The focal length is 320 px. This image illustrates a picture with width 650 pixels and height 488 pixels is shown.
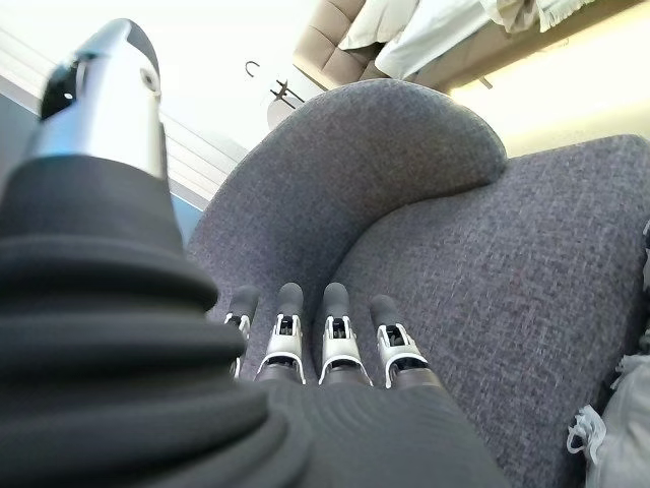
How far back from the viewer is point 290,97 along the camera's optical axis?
1.847m

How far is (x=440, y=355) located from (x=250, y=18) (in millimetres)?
1967

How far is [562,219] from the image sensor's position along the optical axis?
43.9cm

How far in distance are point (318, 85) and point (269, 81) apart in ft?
1.325

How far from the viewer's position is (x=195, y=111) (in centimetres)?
178.0

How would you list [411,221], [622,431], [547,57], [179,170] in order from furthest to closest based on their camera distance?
[179,170], [547,57], [411,221], [622,431]

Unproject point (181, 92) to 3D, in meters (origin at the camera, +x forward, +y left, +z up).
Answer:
(1.745, 0.652, 0.722)

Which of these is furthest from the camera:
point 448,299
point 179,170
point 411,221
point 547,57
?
point 179,170

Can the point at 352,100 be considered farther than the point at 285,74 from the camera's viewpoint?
No

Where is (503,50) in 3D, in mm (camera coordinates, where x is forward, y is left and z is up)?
(1189, -747, 644)

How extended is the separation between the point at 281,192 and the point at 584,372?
2.277 ft

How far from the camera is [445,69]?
58.61 inches

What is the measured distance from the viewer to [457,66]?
1400mm

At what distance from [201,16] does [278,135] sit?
1311 millimetres

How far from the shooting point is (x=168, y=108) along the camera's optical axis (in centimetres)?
173.5

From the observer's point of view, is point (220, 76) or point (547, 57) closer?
point (547, 57)

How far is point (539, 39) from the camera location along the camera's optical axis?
3.509 ft

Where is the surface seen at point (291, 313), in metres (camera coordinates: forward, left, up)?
(0.147, 0.004, -0.041)

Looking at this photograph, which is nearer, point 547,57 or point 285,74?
point 547,57

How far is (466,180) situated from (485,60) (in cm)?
94.7

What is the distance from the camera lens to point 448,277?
52.5 centimetres

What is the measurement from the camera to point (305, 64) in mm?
1975

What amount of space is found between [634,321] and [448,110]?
0.398m
